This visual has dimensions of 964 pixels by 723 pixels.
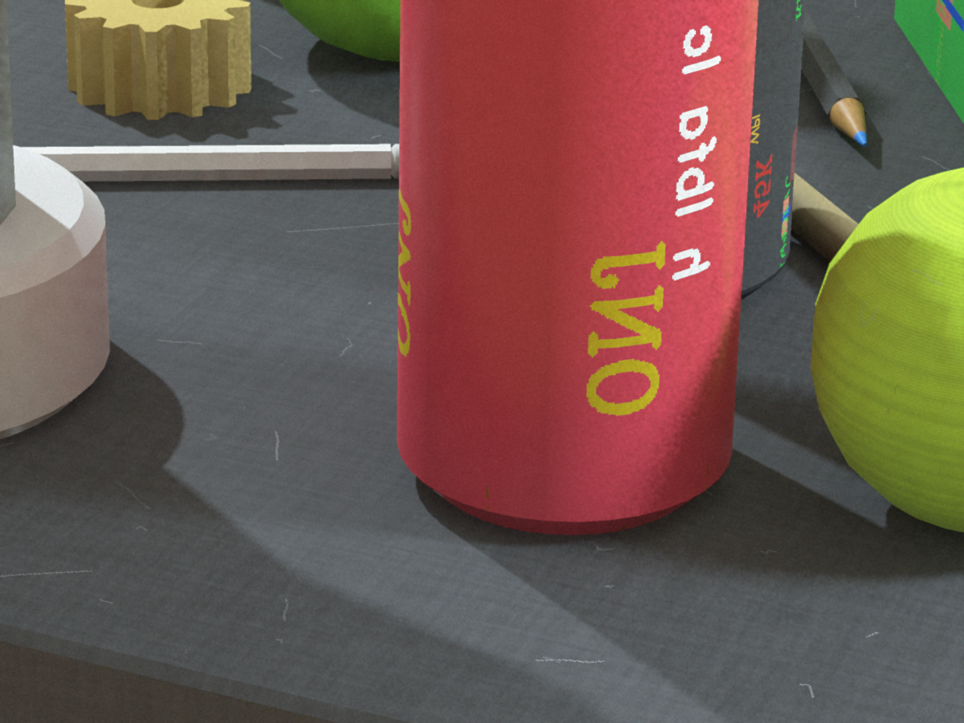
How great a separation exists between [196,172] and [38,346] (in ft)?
0.405

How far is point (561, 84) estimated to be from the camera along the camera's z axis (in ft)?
1.793

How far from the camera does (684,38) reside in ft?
1.798

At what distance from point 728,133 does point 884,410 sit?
55 millimetres

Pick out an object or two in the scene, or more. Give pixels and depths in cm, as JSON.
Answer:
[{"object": "gear", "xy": [158, 54], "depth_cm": 75.8}]

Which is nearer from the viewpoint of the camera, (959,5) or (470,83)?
(470,83)

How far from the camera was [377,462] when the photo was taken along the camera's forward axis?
0.614 metres

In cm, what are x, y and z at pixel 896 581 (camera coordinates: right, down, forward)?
(7.3, 3.8, 57.8)

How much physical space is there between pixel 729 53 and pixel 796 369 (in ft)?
0.365

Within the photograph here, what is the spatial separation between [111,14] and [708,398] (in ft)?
0.774

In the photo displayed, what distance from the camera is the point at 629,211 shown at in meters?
0.558

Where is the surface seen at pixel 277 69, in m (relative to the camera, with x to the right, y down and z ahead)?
(-0.049, -0.070, 0.795)

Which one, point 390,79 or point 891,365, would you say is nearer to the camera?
point 891,365

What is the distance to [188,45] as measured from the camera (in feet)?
2.491

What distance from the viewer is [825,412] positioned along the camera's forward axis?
0.585 metres

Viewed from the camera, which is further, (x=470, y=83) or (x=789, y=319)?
(x=789, y=319)

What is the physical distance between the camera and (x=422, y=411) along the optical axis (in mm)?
589

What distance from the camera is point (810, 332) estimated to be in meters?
0.668
